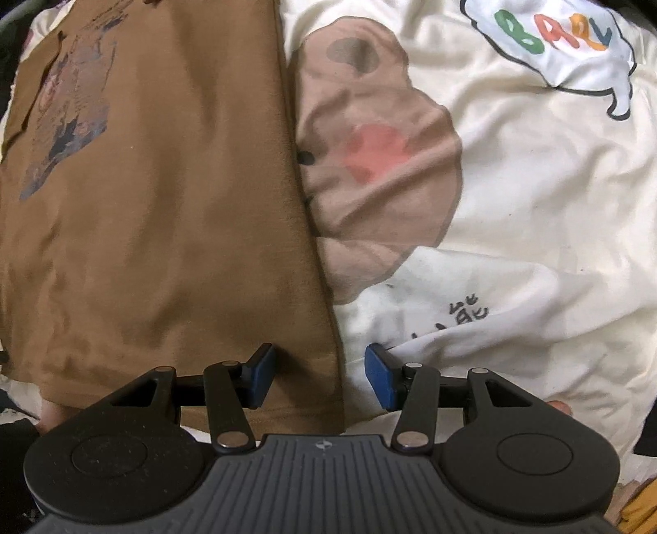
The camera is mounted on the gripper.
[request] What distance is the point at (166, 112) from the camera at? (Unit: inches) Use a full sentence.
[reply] The range from the camera to the point at (166, 112) is 7.1 in.
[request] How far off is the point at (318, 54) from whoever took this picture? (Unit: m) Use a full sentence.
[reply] From the lens, the point at (318, 54) is about 0.161 m away.
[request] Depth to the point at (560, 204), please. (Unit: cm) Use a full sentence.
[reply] The point at (560, 204) lies at roughly 13.2 cm from the camera.
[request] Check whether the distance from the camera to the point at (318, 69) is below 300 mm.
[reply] yes
